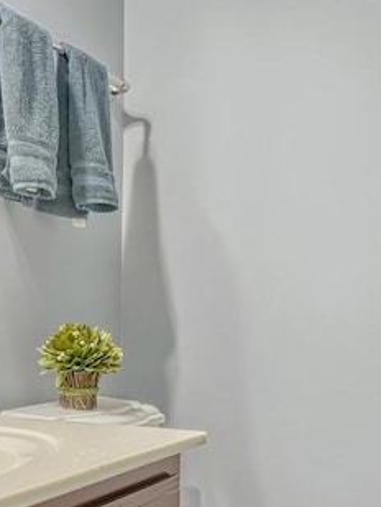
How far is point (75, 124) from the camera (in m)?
1.633
